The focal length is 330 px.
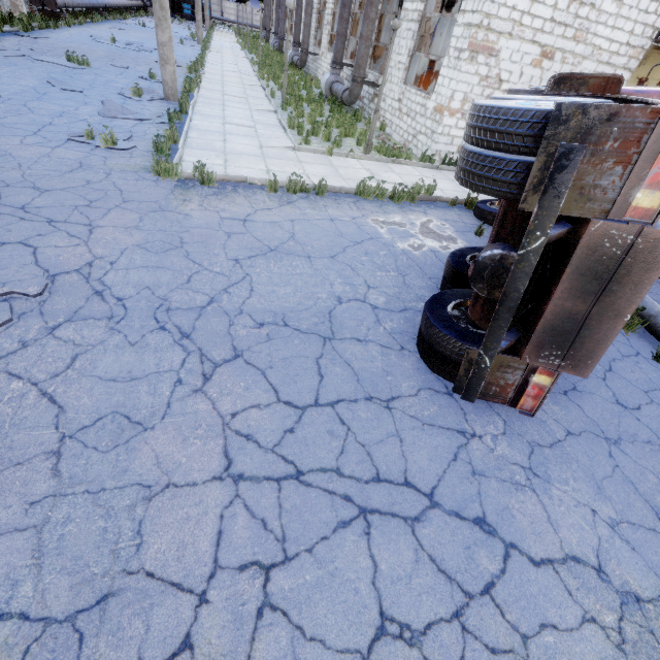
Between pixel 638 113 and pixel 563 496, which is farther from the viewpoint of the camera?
pixel 563 496

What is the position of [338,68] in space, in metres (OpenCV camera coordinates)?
(0.47, -13.88, 17.52)

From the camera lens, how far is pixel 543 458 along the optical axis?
3.38 meters

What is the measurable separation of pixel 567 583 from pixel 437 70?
19853 millimetres

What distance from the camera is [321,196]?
299 inches

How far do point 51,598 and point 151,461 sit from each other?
911 millimetres

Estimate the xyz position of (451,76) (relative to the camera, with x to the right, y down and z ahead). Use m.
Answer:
(3.78, -7.89, 10.28)

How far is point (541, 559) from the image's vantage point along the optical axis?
2.66 m

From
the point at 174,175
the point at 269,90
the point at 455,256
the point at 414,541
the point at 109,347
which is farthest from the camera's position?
the point at 269,90

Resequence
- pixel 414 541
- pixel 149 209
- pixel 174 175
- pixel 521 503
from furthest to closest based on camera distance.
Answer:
pixel 174 175
pixel 149 209
pixel 521 503
pixel 414 541

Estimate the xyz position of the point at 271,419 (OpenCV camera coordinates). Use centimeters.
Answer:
(-56, 85, 315)

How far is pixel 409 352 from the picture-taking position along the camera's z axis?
420cm

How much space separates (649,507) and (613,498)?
35 centimetres

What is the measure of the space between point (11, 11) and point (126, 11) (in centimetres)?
2312

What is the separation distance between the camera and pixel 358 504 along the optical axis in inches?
107

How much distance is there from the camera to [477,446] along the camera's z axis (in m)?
3.35

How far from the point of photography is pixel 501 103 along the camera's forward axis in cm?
261

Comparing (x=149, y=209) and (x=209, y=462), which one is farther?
(x=149, y=209)

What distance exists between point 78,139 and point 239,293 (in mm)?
6409

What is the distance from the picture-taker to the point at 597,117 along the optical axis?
2.12 metres

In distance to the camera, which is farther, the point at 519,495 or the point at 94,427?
the point at 519,495

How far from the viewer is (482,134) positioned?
264 centimetres

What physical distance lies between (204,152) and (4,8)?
24823 millimetres
